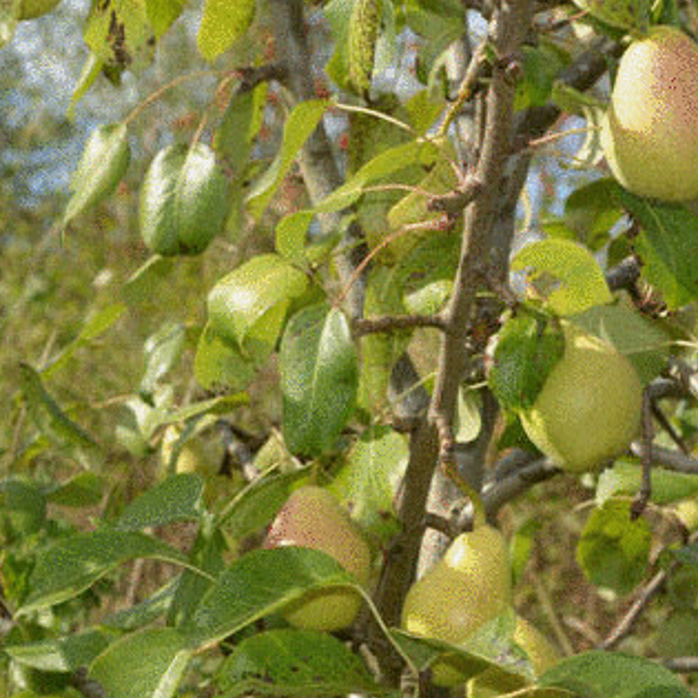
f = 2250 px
Q1. Distance of the ripe pear near 665,118 from the lens?
A1. Roughly 42.8 in.

